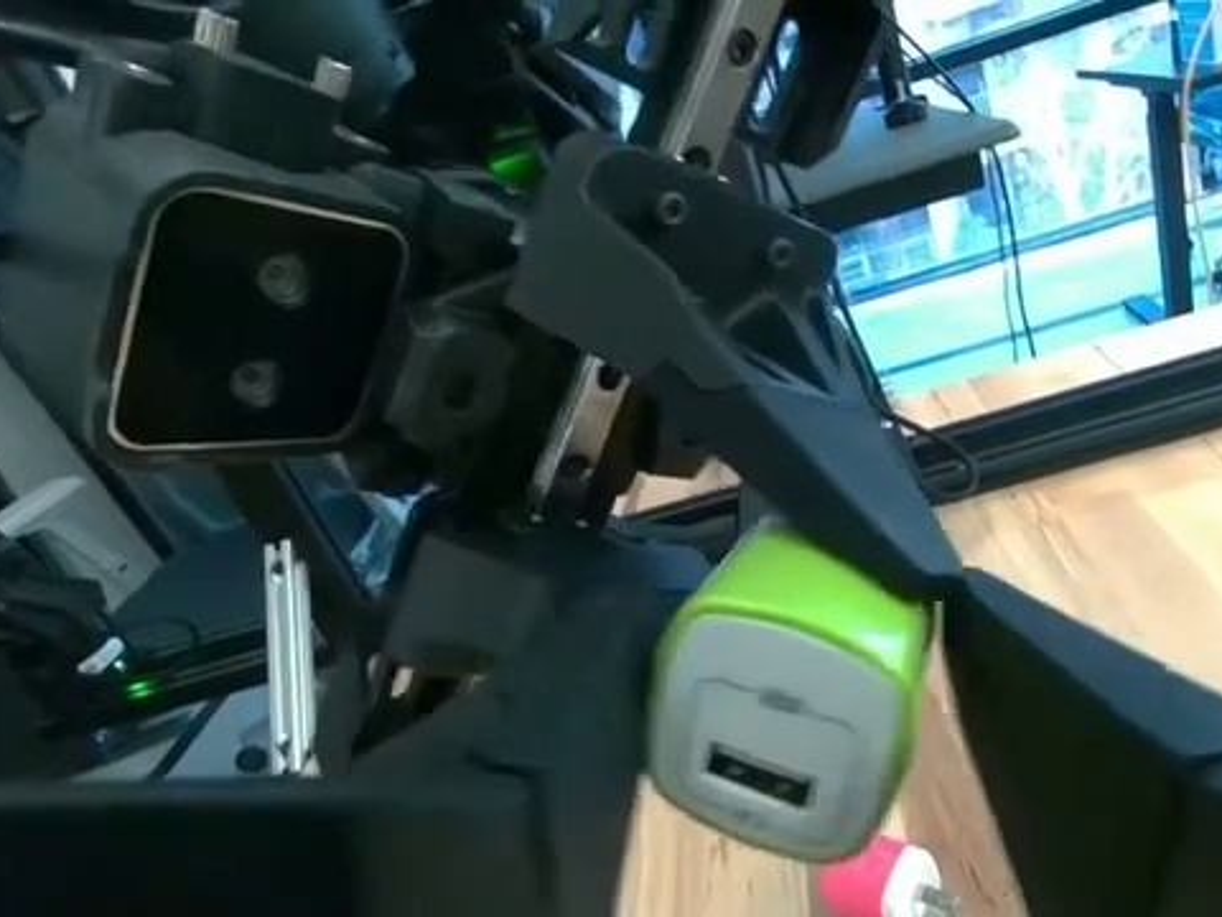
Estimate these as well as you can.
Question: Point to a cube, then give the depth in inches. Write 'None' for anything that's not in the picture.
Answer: (782, 676), 3.4 inches

